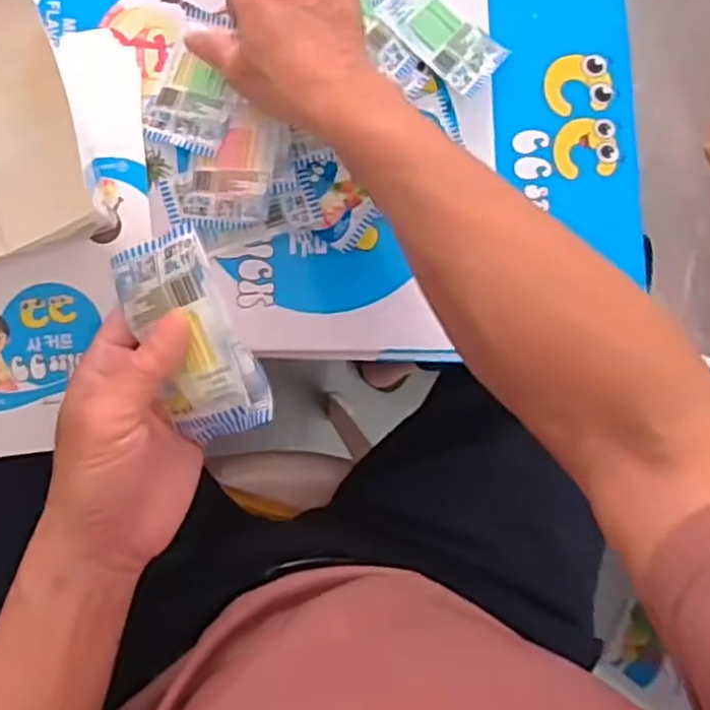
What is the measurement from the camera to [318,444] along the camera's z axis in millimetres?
1094

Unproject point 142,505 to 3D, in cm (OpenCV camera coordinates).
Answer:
(-10.7, 7.0, 34.9)

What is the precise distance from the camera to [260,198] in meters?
0.47

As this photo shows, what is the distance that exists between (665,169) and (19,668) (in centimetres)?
112.2

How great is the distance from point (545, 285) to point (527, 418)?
0.07 m

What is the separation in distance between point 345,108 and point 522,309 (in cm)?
14.1

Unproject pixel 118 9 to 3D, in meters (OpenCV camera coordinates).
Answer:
(-0.175, -0.256, 0.463)

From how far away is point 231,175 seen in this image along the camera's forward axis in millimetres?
468

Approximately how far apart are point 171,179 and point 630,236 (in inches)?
13.57

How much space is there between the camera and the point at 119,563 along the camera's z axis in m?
0.35

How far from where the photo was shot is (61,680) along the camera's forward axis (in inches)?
13.59

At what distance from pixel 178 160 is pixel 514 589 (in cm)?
37.6

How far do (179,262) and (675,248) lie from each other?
40.26 inches

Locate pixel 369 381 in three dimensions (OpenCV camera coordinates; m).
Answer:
(0.008, 0.026, 1.061)

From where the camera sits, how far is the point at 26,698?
0.34 meters

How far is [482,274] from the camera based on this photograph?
36.5cm

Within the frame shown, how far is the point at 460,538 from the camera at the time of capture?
56.5 cm

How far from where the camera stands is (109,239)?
43.2 cm
